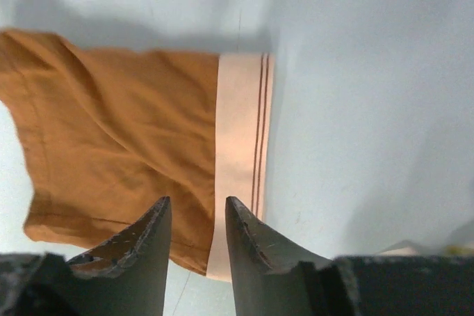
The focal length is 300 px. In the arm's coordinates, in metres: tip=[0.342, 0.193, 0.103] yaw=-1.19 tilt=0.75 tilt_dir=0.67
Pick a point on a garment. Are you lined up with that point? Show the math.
Garment: at (130, 138)
Spot straight below the gripper: (224, 175)
Offset right in the image ≈ -0.070 m
Offset up in the image ≈ 0.026 m
Image right, in the arm's axes = (cos(yaw), sin(yaw)) = (cos(-1.19), sin(-1.19)) = (0.372, -0.928)
Image up, in the arm's axes = (-sin(yaw), cos(yaw)) = (0.928, 0.372)
Move = offset right · image right + offset up · image up = -0.070 · (0.372, -0.928) + 0.026 · (0.928, 0.372) = (-0.002, 0.075) m
New position = tip + move = (0.342, 0.193) + (-0.002, 0.075) = (0.340, 0.268) m
Length of the move = √((-0.002)² + 0.075²) = 0.075 m
Lined up (within 0.02 m)? 0.075 ≥ 0.02, so no
